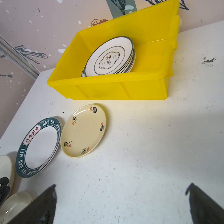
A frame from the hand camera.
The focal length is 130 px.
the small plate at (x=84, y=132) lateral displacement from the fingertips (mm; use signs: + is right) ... -107
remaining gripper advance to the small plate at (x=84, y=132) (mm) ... 262
